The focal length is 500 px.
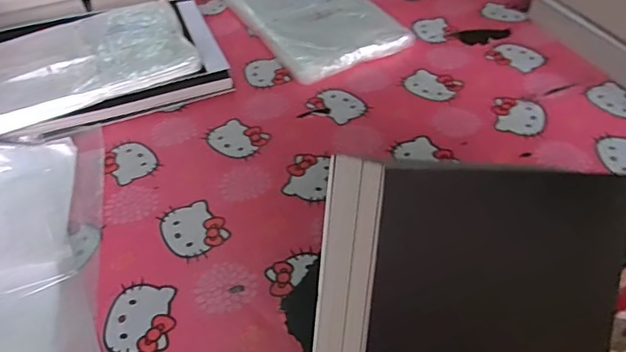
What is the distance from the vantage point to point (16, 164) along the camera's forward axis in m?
0.653

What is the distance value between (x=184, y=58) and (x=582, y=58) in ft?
2.105

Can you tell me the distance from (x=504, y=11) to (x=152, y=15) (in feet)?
2.089

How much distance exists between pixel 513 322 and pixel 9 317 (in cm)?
51.7

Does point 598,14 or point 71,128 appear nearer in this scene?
point 71,128

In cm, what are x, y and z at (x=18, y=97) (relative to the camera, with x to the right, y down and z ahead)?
(-43.4, -11.6, 68.1)

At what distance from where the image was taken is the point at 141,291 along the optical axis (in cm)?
53.5

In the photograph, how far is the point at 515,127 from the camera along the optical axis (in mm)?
741

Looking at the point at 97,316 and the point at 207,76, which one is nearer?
the point at 97,316

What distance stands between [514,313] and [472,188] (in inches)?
5.06

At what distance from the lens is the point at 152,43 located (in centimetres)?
77.1

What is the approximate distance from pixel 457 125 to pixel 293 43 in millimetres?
296

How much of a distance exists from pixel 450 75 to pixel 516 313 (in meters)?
0.422

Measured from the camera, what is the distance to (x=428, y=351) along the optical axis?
1.873 feet

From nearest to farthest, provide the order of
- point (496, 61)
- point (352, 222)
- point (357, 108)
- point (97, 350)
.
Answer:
point (352, 222), point (97, 350), point (357, 108), point (496, 61)

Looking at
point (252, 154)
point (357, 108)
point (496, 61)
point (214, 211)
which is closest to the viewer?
point (214, 211)

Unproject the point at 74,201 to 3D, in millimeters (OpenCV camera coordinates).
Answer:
(-311, 33, 615)

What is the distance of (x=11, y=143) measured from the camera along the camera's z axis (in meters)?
0.661

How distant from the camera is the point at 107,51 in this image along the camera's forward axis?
2.472 ft

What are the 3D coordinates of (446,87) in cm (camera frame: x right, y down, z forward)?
(20.3, -13.9, 80.6)

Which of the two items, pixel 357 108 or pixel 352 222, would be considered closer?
pixel 352 222

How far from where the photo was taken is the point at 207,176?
2.175 feet

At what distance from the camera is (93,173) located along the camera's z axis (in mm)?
652
